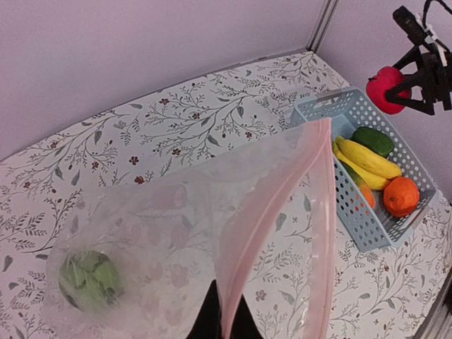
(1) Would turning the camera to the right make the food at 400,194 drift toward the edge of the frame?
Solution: no
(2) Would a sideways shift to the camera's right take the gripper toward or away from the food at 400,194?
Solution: toward
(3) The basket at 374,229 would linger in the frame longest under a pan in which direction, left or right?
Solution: right
